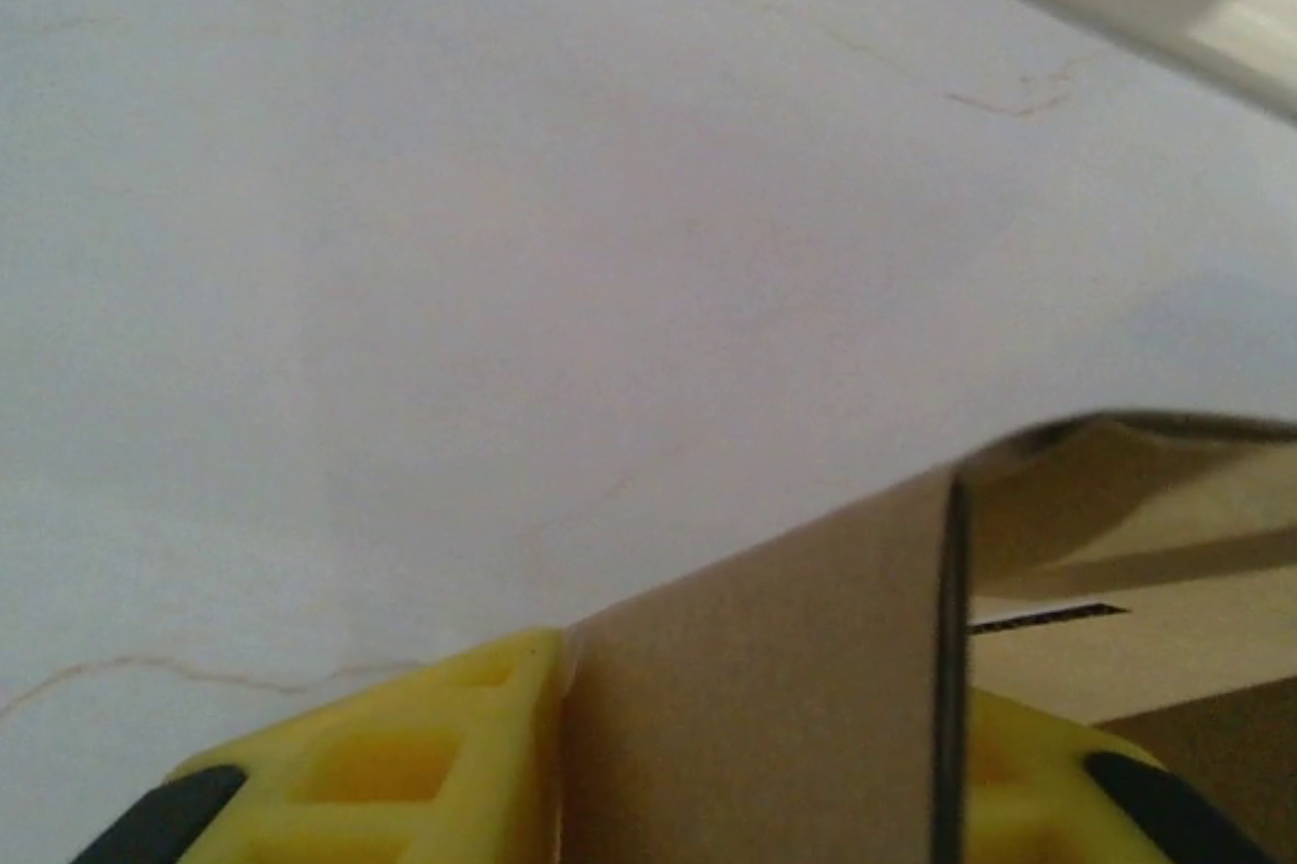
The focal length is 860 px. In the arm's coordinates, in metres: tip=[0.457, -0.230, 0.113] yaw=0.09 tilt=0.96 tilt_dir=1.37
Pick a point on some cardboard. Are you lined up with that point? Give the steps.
Cardboard: at (764, 722)
Spot straight below the gripper: (665, 671)
Gap right in the picture ~ -0.006 m (as if seen from straight overhead; perspective puts the point's pixel right of the landing spot)
Gap up in the picture ~ -0.007 m
Picture right, in the arm's axes = (cos(yaw), sin(yaw)) = (cos(0.09), sin(0.09)) = (0.996, 0.090)
Picture up, in the arm's axes = (-sin(yaw), cos(yaw)) = (-0.090, 0.996)
Move = gap right * picture right + gap up * picture up = -0.006 * (0.996, 0.090) + (-0.007) * (-0.090, 0.996) = (-0.005, -0.008) m
Target = tip + move = (0.457, -0.230) + (-0.005, -0.008) = (0.452, -0.238) m
Distance to move = sqrt((-0.005)**2 + (-0.008)**2) = 0.009 m
Lined up (within 0.02 m)? 0.009 < 0.02, so yes
